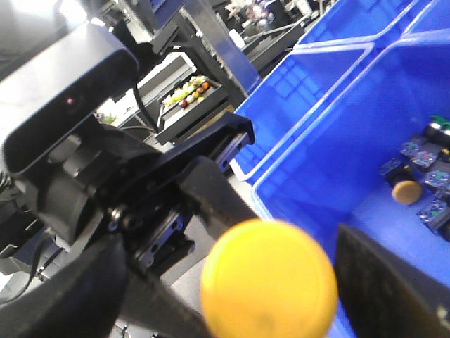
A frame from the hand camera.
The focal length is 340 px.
The gap between the jaw tips and the yellow button at (269, 285) is about 22 millimetres.
